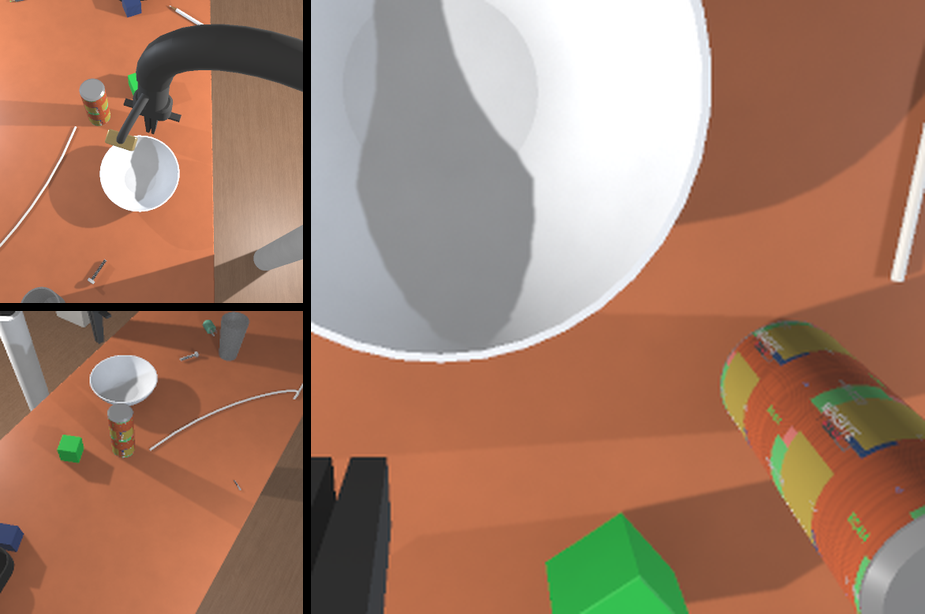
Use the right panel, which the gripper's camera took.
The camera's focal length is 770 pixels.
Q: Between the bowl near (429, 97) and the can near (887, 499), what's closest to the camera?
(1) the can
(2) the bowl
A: 1
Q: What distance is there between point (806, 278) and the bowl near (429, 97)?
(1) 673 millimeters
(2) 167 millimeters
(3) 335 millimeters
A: 2
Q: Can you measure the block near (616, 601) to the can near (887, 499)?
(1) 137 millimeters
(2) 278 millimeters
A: 1
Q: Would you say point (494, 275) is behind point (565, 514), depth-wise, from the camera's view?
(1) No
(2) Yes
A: 1
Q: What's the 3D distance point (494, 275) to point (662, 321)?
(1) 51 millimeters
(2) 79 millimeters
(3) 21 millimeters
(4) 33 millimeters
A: 2
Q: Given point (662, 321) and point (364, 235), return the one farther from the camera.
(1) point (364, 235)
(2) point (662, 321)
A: 2
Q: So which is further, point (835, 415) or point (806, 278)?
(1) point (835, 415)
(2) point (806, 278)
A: 2
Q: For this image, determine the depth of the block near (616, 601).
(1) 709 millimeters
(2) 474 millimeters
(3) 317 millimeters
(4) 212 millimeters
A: 3
